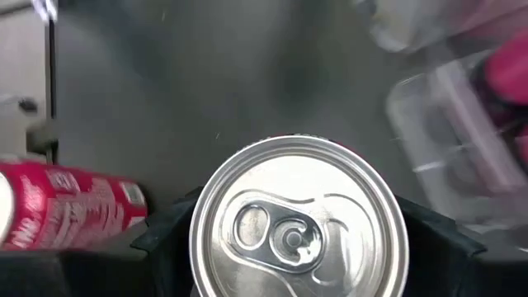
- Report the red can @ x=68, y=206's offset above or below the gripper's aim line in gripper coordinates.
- Down by 1.1 inches
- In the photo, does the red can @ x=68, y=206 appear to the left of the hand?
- Yes
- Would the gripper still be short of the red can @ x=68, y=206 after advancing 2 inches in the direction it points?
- No
